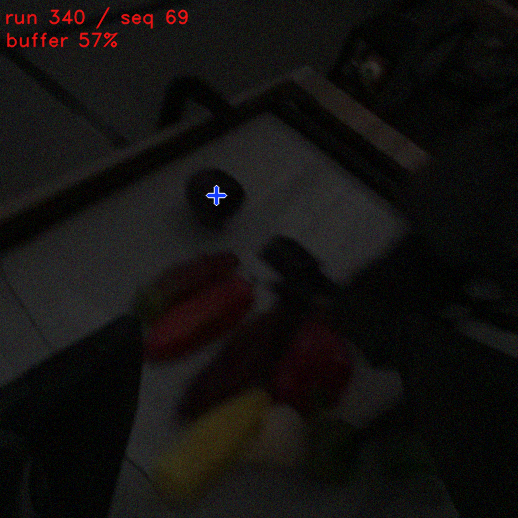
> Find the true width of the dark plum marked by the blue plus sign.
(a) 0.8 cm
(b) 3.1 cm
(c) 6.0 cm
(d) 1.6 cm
c
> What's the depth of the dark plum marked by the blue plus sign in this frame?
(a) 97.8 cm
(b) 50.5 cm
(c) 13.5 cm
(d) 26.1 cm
b
